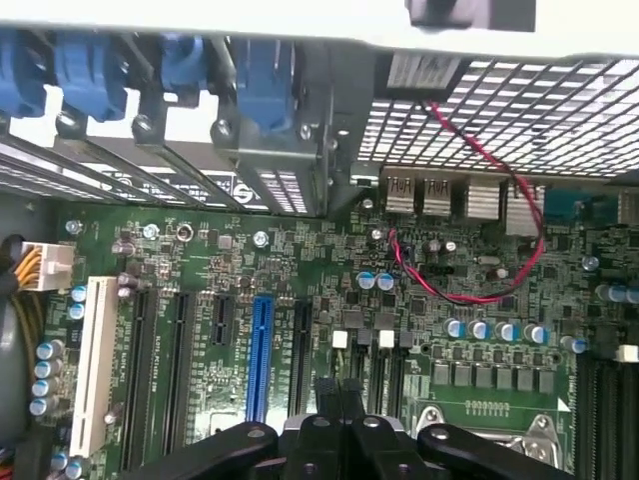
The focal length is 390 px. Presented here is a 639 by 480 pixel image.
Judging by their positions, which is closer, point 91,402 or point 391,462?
point 391,462

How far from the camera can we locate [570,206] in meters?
0.20

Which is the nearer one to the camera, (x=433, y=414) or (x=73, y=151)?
(x=73, y=151)

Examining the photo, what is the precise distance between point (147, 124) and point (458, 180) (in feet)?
0.45

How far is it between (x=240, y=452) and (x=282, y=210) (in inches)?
4.87

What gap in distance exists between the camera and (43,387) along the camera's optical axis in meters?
0.19

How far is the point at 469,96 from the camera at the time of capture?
0.10 meters

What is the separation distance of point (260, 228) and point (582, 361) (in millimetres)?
177

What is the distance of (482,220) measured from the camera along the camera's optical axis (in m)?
0.18

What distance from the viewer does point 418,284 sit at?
202mm

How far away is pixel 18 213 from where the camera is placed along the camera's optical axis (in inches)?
7.55

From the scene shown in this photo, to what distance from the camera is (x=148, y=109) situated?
0.10 meters

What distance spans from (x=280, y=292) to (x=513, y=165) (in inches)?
4.85

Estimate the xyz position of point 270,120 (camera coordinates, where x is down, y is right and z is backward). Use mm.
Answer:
(-28, -11, -89)

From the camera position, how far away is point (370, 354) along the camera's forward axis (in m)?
0.20

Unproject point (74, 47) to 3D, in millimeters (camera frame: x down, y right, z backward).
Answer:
(-42, -53, -84)

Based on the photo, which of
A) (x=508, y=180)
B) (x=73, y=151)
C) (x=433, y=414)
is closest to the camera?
(x=73, y=151)
